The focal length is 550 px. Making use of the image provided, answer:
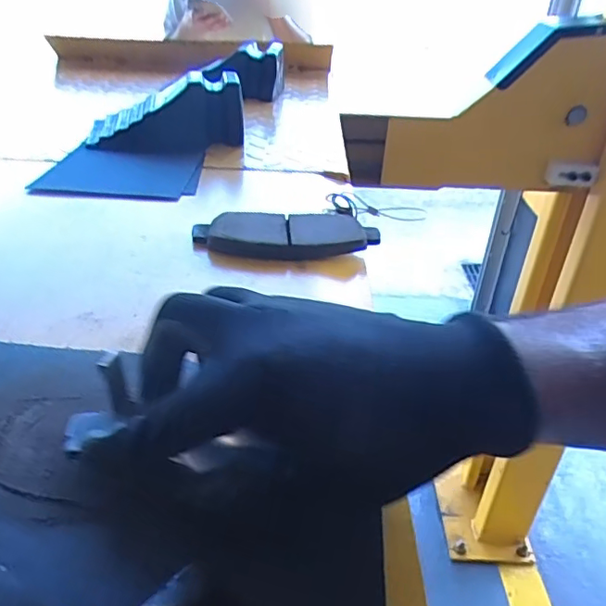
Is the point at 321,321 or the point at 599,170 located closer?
the point at 321,321

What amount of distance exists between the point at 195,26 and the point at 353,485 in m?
1.815

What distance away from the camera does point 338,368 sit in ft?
0.669

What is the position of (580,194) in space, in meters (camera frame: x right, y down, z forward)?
(0.524, -0.205, 1.041)

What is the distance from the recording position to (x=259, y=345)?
0.202m

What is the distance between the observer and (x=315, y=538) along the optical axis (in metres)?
0.206

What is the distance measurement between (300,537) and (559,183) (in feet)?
3.253

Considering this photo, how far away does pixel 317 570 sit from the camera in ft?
0.662

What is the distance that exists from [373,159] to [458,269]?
1.874 metres

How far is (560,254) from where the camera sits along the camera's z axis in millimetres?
1204

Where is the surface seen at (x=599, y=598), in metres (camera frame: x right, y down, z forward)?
(0.751, 0.746, 1.394)

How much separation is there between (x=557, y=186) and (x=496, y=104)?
19.2cm

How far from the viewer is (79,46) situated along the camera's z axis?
1.036 meters

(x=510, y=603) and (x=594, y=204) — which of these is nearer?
(x=594, y=204)

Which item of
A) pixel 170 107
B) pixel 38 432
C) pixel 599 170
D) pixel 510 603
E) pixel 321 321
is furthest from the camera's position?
pixel 510 603

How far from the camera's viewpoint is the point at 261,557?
0.204 meters

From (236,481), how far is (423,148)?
38.54 inches

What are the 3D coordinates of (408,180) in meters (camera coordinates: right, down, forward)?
(0.221, -0.259, 1.162)

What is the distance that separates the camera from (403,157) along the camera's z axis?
1.096 m

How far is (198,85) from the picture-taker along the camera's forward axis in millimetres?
617

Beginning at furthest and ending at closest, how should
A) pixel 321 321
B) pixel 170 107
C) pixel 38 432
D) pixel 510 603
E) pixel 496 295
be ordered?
pixel 496 295, pixel 510 603, pixel 170 107, pixel 38 432, pixel 321 321

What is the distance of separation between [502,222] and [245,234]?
1.797 metres

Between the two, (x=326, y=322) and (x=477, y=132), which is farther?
(x=477, y=132)
